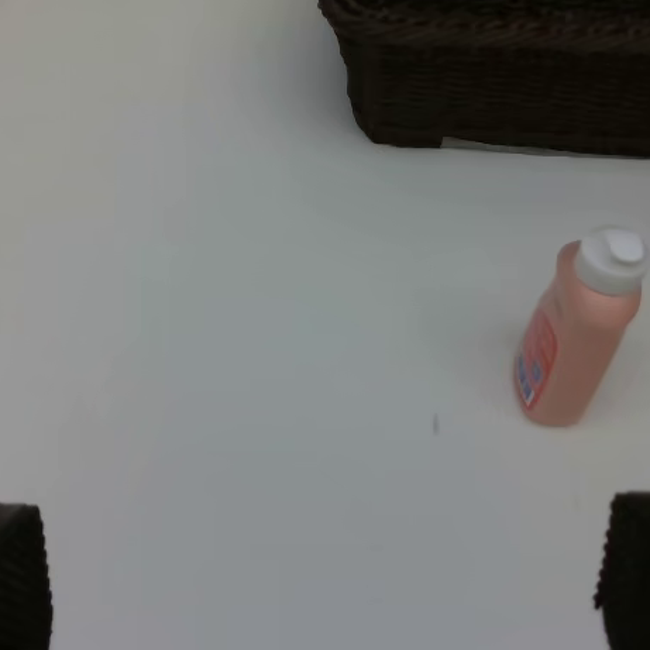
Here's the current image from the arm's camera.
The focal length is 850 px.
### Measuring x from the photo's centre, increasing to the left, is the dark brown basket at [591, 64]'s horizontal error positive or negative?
Negative.

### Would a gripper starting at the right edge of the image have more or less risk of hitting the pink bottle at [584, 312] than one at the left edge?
More.

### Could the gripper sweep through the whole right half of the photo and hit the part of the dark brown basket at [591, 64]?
Yes.

